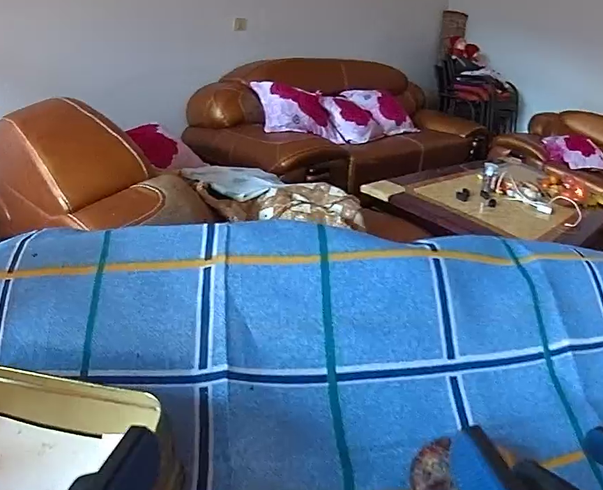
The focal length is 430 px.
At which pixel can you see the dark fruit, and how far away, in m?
(433, 479), 0.177 m

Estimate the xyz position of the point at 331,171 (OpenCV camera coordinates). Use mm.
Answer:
(150, -373, 2142)

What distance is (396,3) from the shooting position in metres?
3.327

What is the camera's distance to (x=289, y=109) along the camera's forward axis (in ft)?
7.437

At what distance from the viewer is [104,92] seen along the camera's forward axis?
2125 millimetres

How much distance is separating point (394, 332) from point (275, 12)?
2932 mm

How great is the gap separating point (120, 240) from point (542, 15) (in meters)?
4.358

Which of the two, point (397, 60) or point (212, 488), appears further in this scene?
point (397, 60)

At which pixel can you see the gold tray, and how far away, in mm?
[35,391], 191 mm

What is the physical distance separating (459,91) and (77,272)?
3.887m

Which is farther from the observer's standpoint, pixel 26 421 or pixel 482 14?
pixel 482 14

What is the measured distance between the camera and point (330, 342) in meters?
0.254

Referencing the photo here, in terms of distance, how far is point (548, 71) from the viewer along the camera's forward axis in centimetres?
330.3

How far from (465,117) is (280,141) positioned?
2268mm

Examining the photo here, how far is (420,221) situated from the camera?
1410 millimetres

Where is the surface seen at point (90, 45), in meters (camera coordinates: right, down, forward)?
(-1.131, -1.144, 1.963)

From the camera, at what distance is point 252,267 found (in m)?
0.279

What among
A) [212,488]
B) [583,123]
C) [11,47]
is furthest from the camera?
[583,123]

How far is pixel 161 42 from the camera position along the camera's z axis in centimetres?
223.2
